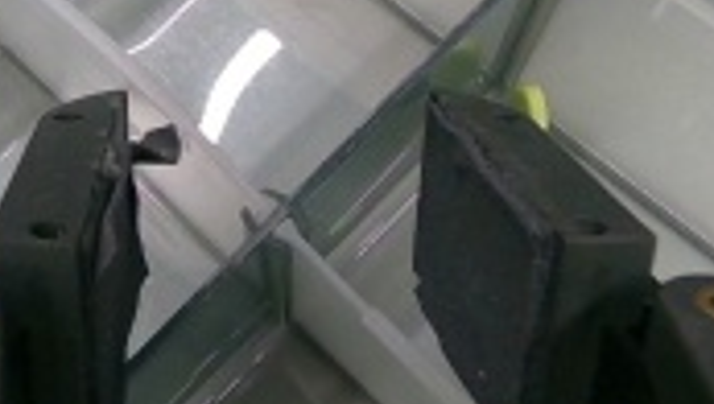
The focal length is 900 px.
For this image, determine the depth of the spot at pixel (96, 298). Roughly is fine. 7 centimetres
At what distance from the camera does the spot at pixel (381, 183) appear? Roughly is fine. 13 centimetres
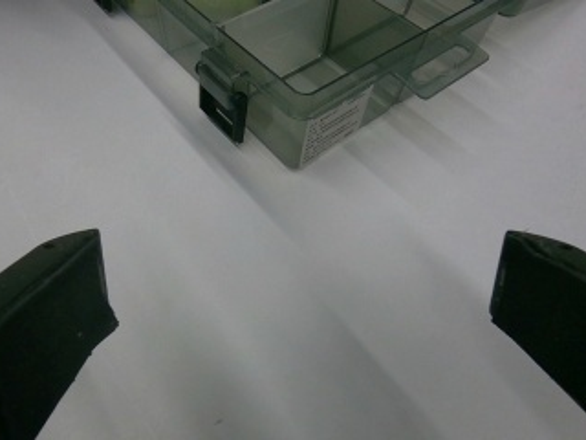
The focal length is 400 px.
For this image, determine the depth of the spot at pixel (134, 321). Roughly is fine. 13 centimetres
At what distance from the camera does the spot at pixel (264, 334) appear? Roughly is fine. 13 centimetres
